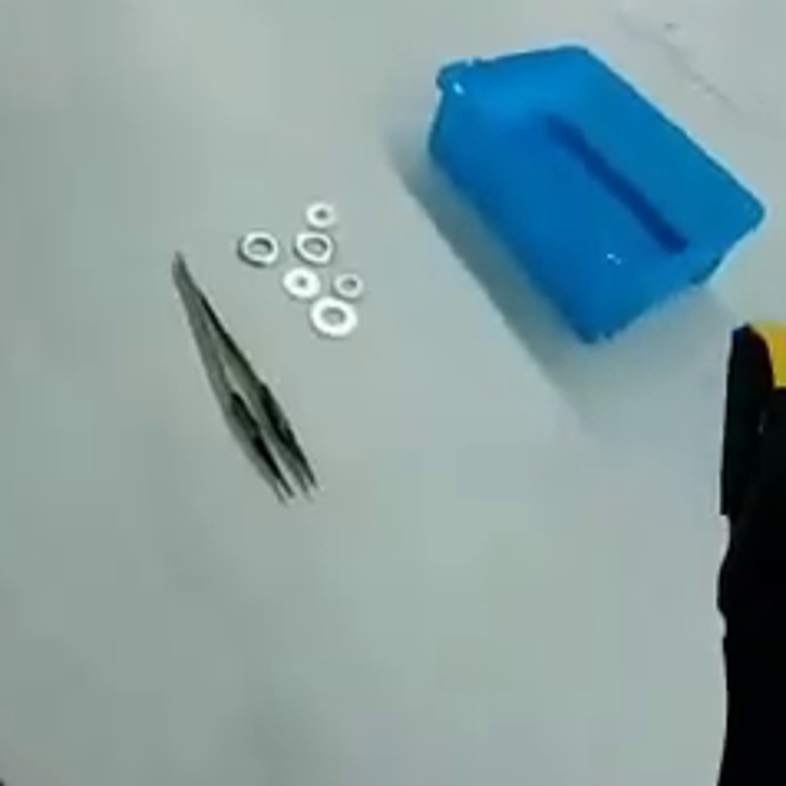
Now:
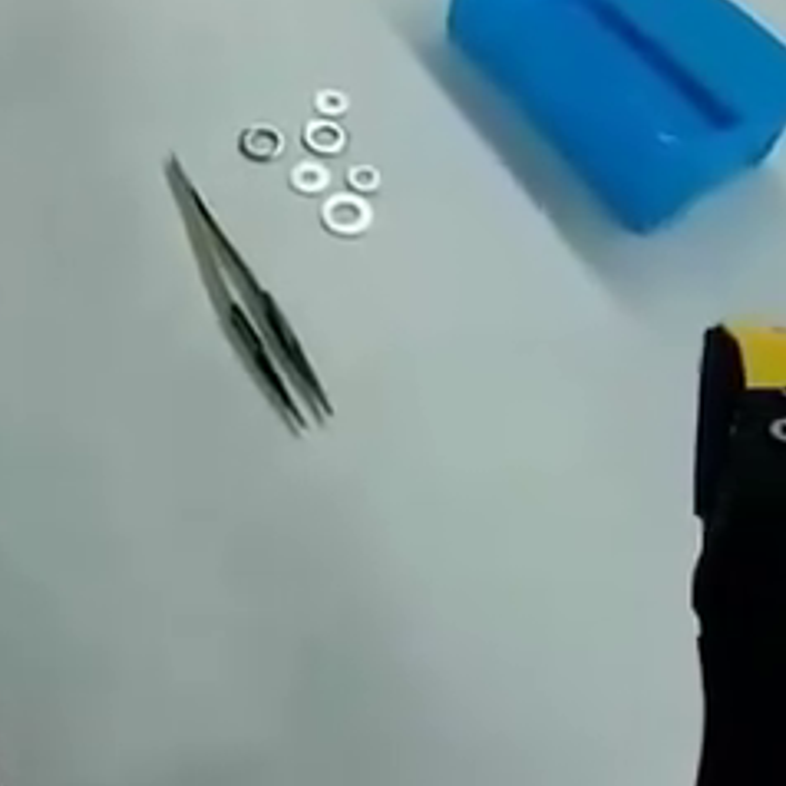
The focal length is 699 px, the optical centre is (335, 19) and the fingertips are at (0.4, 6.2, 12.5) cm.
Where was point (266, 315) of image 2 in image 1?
[264, 405]
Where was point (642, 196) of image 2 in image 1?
[595, 311]
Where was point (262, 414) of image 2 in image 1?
[258, 490]
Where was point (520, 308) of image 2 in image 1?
[485, 407]
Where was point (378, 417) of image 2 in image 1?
[361, 498]
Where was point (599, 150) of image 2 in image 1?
[559, 268]
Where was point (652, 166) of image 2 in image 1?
[604, 285]
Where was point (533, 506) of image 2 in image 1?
[495, 579]
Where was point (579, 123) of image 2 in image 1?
[543, 245]
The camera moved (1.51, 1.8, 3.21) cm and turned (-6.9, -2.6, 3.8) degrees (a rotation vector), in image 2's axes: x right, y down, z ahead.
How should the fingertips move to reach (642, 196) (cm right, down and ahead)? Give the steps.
Match in image 1: (595, 311)
Lens distortion: too large to triangulate
Depth by eye ≈ 25.7 cm
Right of the camera ≈ 12.4 cm
Down from the camera ≈ 7.2 cm
Offset = (right, down, depth) - fingertips = (12.4, 7.2, 25.7) - (0.4, 6.2, 12.5) = (12.0, 1.0, 13.2) cm
Between the fingers? no
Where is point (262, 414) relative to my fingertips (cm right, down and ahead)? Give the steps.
Match in image 1: (258, 490)
Lens distortion: noticeable, but triangulation still works here
Corrected for the turn = (258, 490) rotated by (6.9, 2.6, -3.8) degrees = (321, 378)
Parallax in x = 321 - 262 = 59 px
Pixels from centre = 321 - 335 = -14 px
Depth = (focal length × move right - pixels from centre × move ahead) / parallax = (699 × 1.51 - (-14) × 3.21) / 59 = (1055.49 - (-44.94)) / 59 = 1100.43 / 59 = 18.7 cm
Right of the camera ≈ -2.2 cm
Down from the camera ≈ 12.0 cm
Offset = (right, down, depth) - fingertips = (-2.2, 12.0, 18.7) - (0.4, 6.2, 12.5) = (-2.6, 5.8, 6.2) cm
Between the fingers? no
